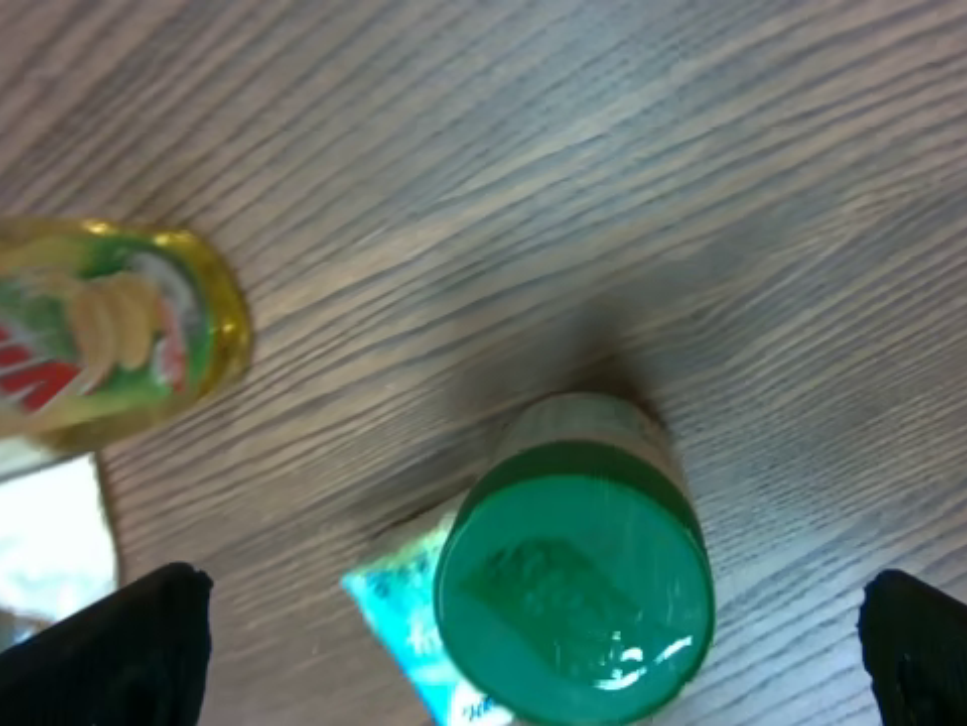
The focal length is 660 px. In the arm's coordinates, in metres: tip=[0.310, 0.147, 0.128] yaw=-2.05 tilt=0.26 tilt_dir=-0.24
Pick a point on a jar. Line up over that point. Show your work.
Jar: at (573, 591)
Going straight down, the gripper lands at: (565, 473)
Gap right in the image ≈ 0.002 m
Gap up in the image ≈ -0.026 m
Image right, in the arm's axes = (cos(yaw), sin(yaw)) = (cos(-2.05), sin(-2.05)) = (-0.461, -0.887)
Image up, in the arm's axes = (-sin(yaw), cos(yaw)) = (0.887, -0.461)
Move = gap right · image right + gap up · image up = 0.002 · (-0.461, -0.887) + (-0.026) · (0.887, -0.461) = (-0.024, 0.010) m
Target = tip + move = (0.310, 0.147) + (-0.024, 0.010) = (0.286, 0.157) m
Length of the move = √((-0.024)² + 0.010²) = 0.026 m
Already lined up (within 0.02 m)? 0.026 ≥ 0.02, so no
